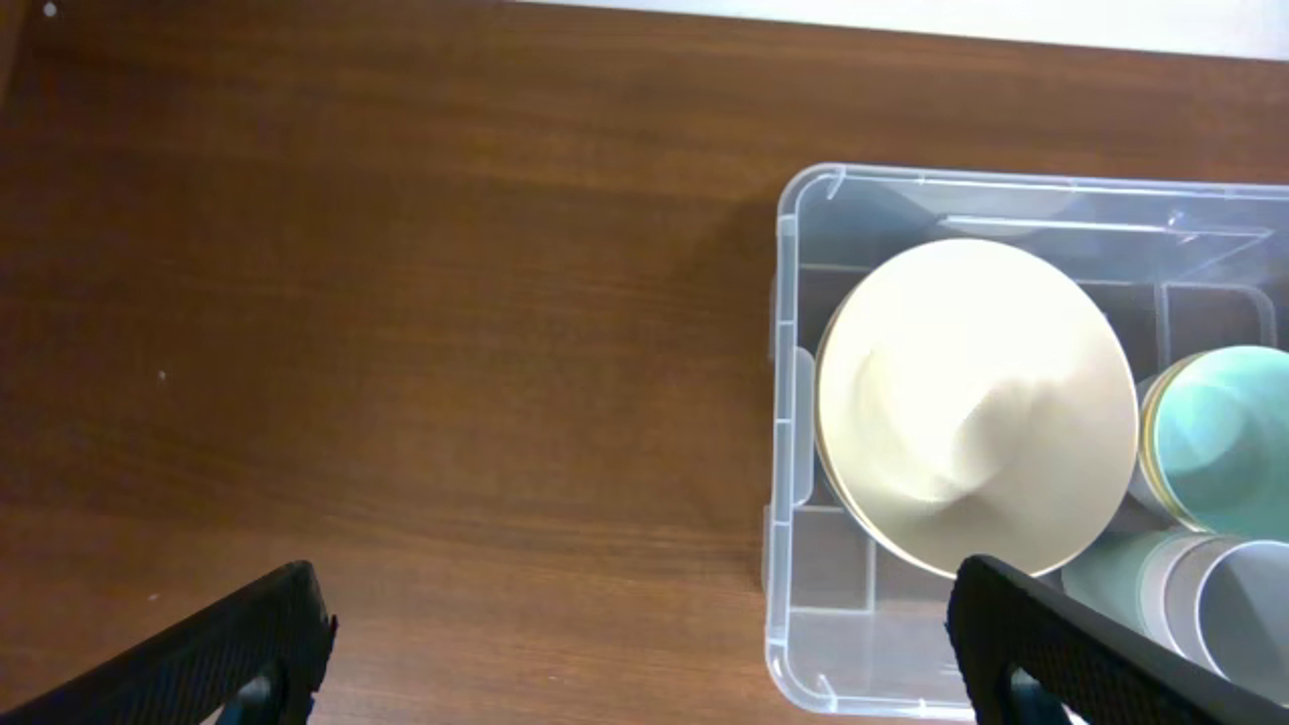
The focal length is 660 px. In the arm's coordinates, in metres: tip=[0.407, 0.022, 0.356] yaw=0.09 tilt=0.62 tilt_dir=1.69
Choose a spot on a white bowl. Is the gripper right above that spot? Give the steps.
White bowl: pixel (977, 399)
Going straight down, the gripper lands at: (653, 498)
Error right in the picture ≈ 0.217 m
Error up in the picture ≈ 0.069 m
Picture right, in the arm's axes = (cos(yaw), sin(yaw)) = (cos(0.09), sin(0.09)) = (0.996, 0.090)
Picture up, in the arm's axes = (-sin(yaw), cos(yaw)) = (-0.090, 0.996)
Move = error right · picture right + error up · picture up = 0.217 · (0.996, 0.090) + 0.069 · (-0.090, 0.996) = (0.210, 0.088) m
Goal = tip + move = (0.407, 0.022) + (0.210, 0.088) = (0.617, 0.110) m
Distance to move = √(0.210² + 0.088²) = 0.228 m
Lined up (within 0.02 m)? 0.228 ≥ 0.02, so no
